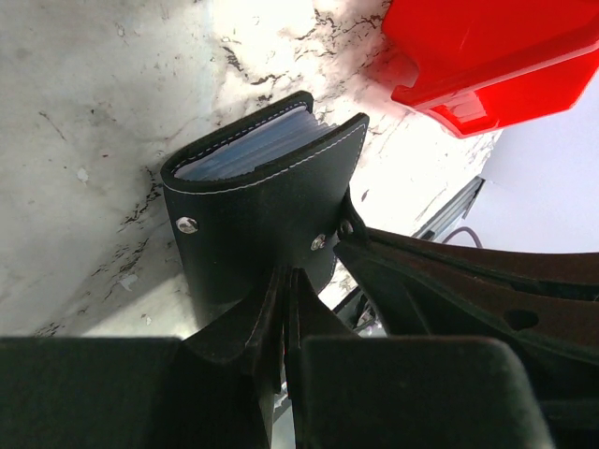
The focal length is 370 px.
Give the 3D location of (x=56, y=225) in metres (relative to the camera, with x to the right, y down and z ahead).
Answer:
(-0.063, -0.001, 0.093)

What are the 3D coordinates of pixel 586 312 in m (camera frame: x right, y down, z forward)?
(0.078, 0.023, 0.100)

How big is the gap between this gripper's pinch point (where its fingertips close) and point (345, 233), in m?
0.035

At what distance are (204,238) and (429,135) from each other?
0.784ft

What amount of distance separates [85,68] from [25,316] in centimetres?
6.9

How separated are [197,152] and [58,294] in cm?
5.7

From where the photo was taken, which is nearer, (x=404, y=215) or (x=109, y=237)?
(x=109, y=237)

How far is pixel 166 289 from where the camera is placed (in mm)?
140

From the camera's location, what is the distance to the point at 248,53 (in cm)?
11.1

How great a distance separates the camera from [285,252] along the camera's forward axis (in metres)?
0.143

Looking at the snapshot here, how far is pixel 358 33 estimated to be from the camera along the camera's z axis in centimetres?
14.9

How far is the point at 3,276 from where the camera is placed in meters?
0.089

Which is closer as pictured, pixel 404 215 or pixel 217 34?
pixel 217 34

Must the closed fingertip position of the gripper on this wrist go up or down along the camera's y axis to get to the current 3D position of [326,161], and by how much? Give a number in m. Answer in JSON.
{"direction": "up", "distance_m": 0.042}

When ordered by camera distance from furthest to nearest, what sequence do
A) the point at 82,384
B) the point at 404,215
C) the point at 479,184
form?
the point at 479,184 > the point at 404,215 > the point at 82,384

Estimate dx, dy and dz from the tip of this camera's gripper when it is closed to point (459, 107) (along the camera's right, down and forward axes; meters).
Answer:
(0.086, -0.080, 0.035)

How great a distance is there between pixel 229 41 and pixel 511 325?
11.6 cm

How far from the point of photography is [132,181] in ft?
0.338

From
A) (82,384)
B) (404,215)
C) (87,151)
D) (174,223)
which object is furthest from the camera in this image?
(404,215)

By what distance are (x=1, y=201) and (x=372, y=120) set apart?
170 mm

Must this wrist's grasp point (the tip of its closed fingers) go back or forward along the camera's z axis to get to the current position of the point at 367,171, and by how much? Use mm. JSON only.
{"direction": "forward", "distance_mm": 87}

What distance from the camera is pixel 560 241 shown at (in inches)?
25.02

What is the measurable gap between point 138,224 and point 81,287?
0.081ft

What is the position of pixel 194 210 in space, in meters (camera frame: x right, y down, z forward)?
(-0.031, -0.005, 0.106)

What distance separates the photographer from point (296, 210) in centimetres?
13.1

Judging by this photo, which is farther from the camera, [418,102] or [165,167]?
[418,102]

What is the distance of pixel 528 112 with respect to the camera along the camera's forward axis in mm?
213
